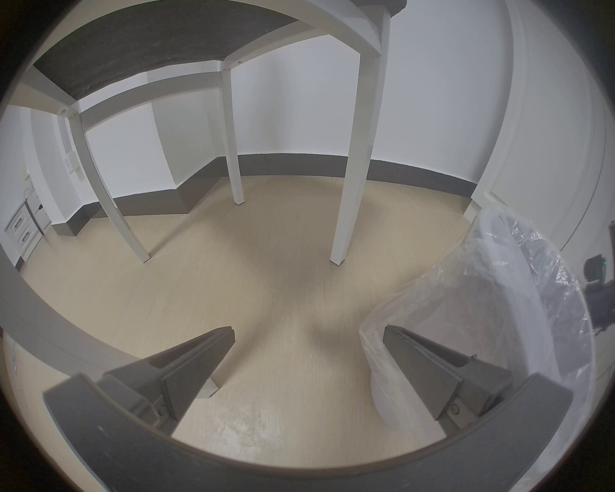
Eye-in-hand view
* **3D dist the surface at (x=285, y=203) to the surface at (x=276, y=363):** 43.4 centimeters
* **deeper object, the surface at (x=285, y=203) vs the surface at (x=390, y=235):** The surface at (x=285, y=203)
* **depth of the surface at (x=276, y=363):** 21.6 centimeters
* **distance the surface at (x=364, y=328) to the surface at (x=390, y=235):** 27.8 centimeters
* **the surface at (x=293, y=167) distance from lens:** 64.6 centimeters
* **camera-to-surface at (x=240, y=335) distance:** 24.2 centimeters
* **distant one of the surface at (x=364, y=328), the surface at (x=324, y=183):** The surface at (x=324, y=183)
